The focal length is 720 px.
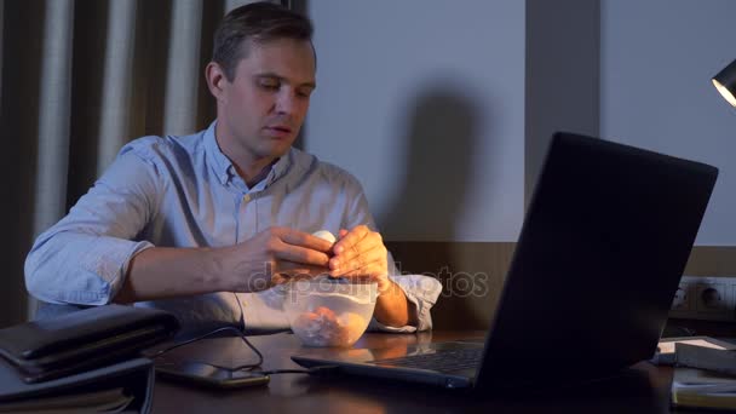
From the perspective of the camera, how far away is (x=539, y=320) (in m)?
0.66

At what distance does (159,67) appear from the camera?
6.26 ft

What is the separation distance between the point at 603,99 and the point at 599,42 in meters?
0.14

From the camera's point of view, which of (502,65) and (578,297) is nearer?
(578,297)

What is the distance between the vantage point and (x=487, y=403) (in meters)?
0.67

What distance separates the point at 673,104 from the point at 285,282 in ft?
3.46

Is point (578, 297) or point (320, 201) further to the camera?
point (320, 201)

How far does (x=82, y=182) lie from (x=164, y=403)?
4.08 feet

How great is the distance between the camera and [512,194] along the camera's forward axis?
1615 mm

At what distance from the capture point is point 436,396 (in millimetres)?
694

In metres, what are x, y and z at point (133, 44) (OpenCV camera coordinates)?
(-0.58, -0.40, 1.78)

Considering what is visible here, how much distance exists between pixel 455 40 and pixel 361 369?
44.3 inches

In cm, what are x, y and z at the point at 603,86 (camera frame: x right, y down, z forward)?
(58, -30, 177)

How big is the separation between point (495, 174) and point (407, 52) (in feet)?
1.34

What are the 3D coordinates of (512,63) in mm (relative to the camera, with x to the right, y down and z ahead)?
(324, -322, 1611)

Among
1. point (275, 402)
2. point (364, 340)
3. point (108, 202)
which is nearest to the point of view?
point (275, 402)

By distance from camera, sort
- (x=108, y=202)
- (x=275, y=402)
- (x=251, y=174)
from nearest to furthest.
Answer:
(x=275, y=402), (x=108, y=202), (x=251, y=174)

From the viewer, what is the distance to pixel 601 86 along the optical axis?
1.77 metres

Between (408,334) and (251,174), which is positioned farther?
(251,174)

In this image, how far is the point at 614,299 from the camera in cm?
74

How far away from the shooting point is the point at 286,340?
1.11 metres

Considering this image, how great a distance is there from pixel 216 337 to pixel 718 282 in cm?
105

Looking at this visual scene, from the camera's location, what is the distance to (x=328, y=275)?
43.4 inches
